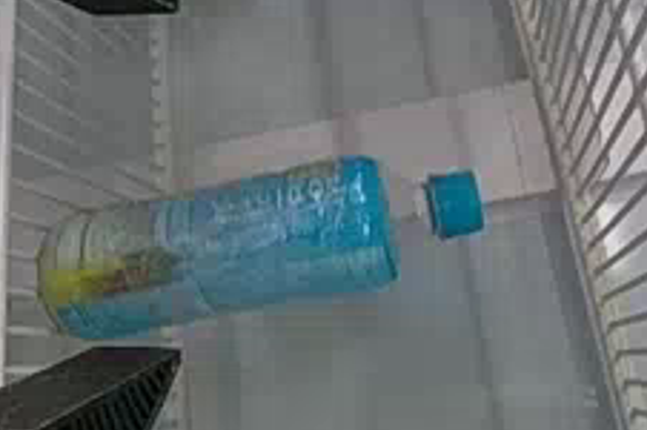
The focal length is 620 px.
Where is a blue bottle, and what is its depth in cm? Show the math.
Location: (270, 242)
Edges: (41, 283), (480, 200)
Apparent size = √((480 − 41)² + (283 − 200)²) = 447 px
Physical size ≈ 20.4 cm
Distance = focal length × physical size / apparent size = 620 × 20.4 / 447 = 28.3 cm
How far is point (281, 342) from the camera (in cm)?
43.2
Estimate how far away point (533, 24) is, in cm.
44.2
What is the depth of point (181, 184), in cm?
45.4
